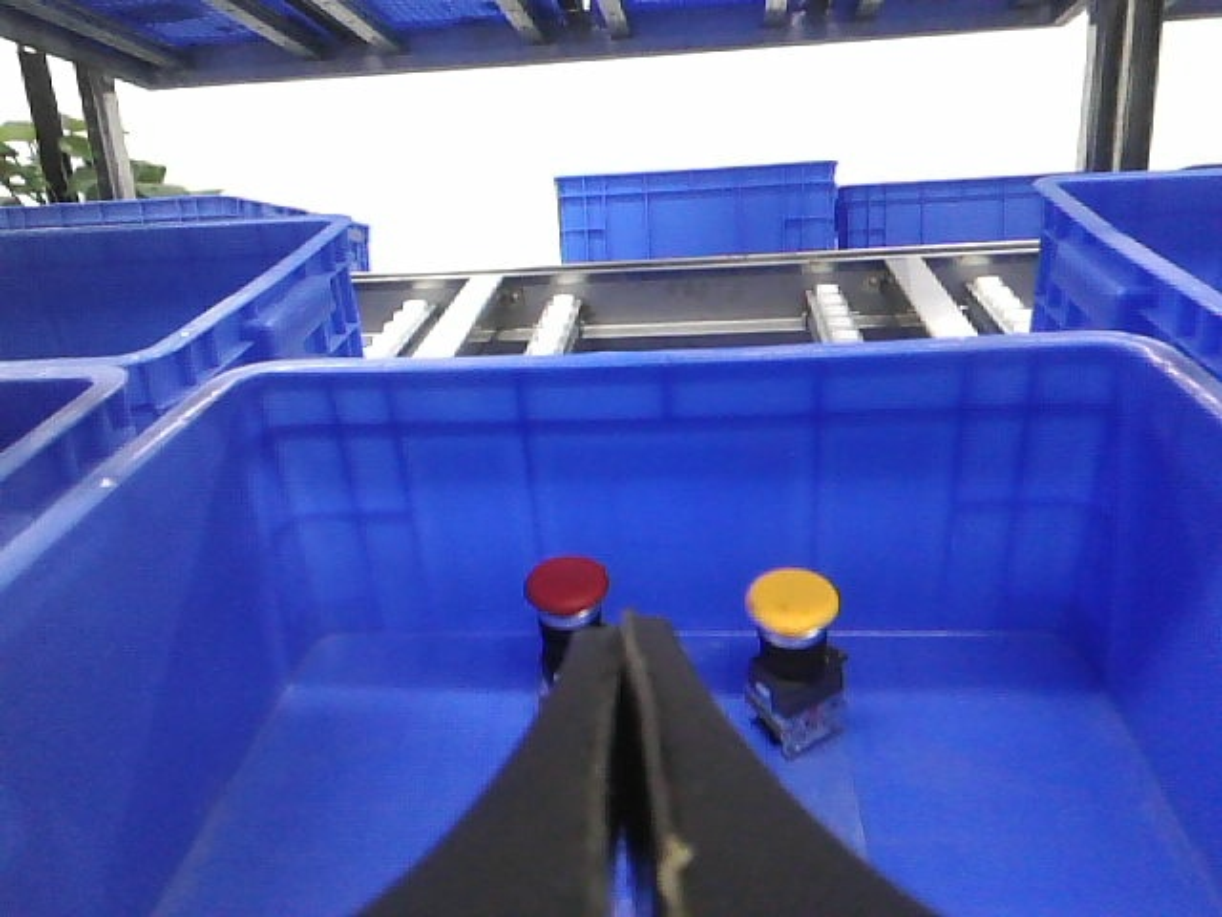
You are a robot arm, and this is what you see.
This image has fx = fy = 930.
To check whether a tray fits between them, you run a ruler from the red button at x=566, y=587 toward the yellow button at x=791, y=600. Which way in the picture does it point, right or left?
right
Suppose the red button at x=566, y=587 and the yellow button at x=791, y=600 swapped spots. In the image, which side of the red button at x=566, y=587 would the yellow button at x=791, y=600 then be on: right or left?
left
